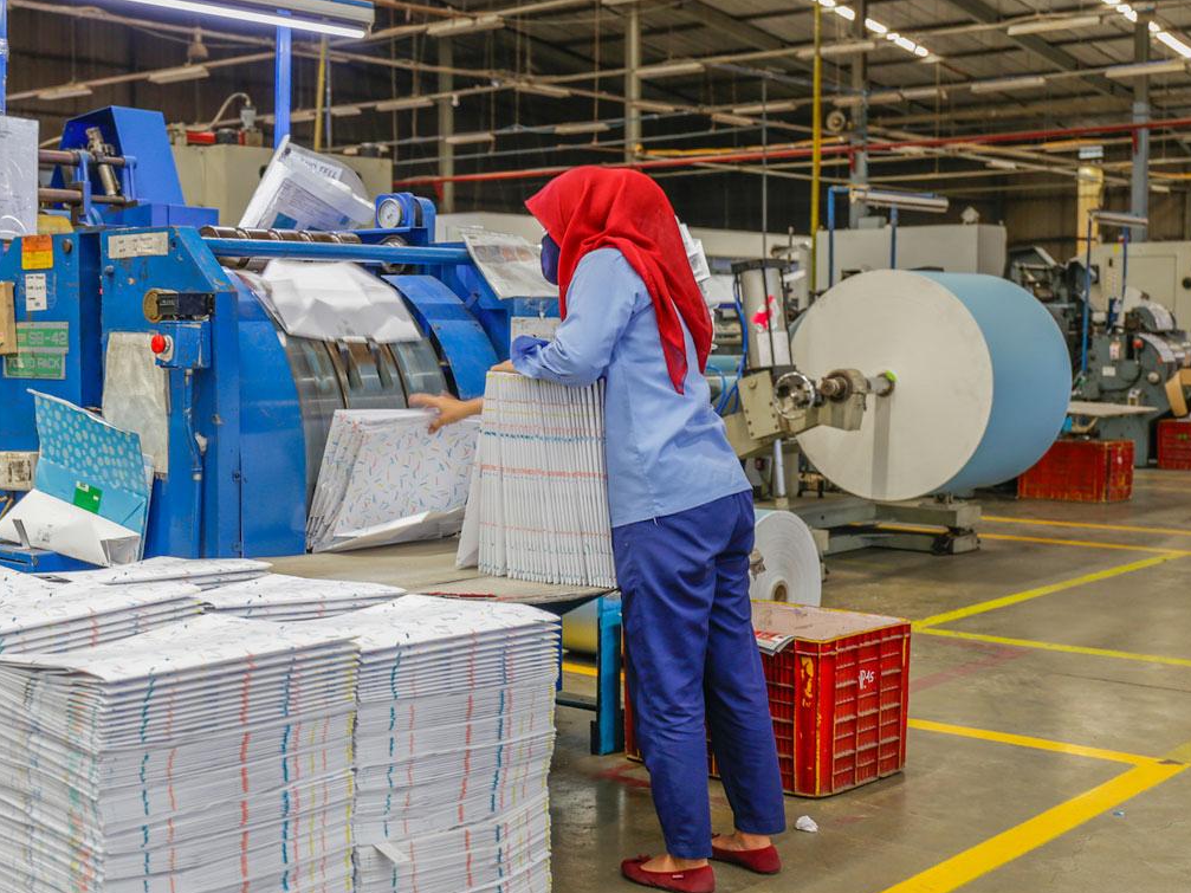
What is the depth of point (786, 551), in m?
6.113
